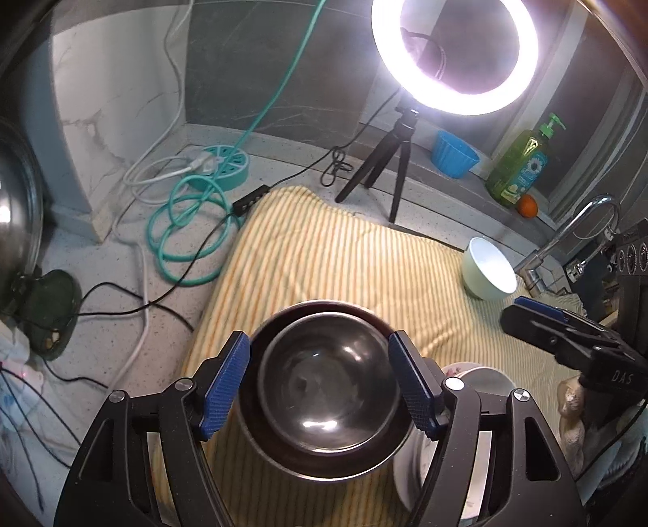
At what distance from the camera does the yellow striped towel at column 324, row 252 appear in cm?
31.0

The tripod at column 406, row 127 is how far from the camera in cm?
29.9

Can you tell if the coiled teal hose at column 190, row 235 is closer to the camera than pixel column 227, row 267? True or false?
False.

delta depth pixel column 429, row 154 vs the larger dark red-rimmed bowl at column 278, row 321 in cm?
30.4

distance camera the steel bowl at column 324, row 390
In cm, please.
17.6

Could you figure out which of the blue cup at column 452, row 153 and pixel column 265, row 348 is farther away?
blue cup at column 452, row 153

farther from camera: pixel column 135, row 133 or pixel column 160, row 400?
pixel column 135, row 133

Report the depth value at pixel column 217, row 263. In cm, please.
29.8

